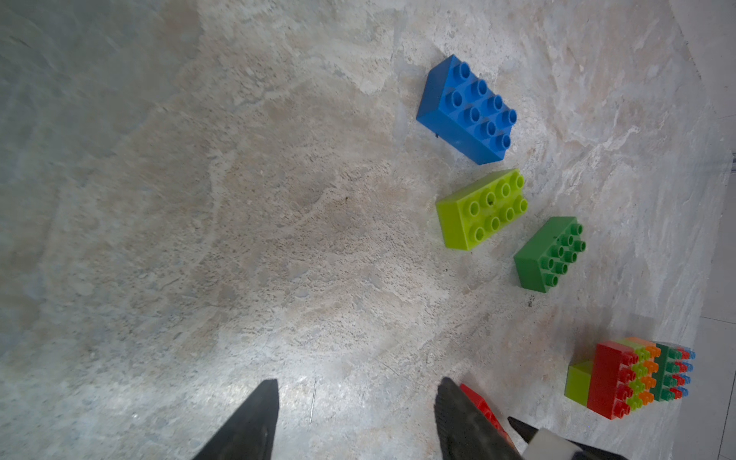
How far across, left or right, is the lime brick located at (x=484, y=206) from the jaws in cm?

8.0 cm right

What side-to-side motion aligns the claw with the blue brick located at (x=466, y=114) in cm?

6.3 cm right

how far in front of the tool tip is the blue brick located at (x=466, y=114), along the approach
[cm]

10.1 cm

In the gripper's frame of reference, is the blue brick located at (x=466, y=114) up or down from the jaws' axis, and how much in cm?

8.2 cm up

What is the remaining forward travel for the fingers to reach the lime brick located at (x=484, y=206) in cm?

9.1 cm

wrist cam says up or down from the gripper's centerline for the lime brick located at (x=484, y=206)?

up

